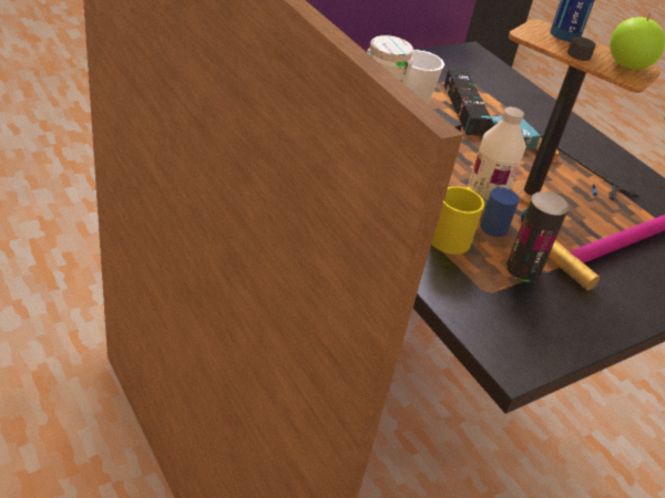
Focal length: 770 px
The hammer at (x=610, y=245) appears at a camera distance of 120 centimeters.
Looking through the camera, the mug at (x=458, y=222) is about 112 centimeters away.
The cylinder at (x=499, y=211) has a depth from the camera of 118 centimeters.
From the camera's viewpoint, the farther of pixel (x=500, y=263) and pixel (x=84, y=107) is pixel (x=84, y=107).
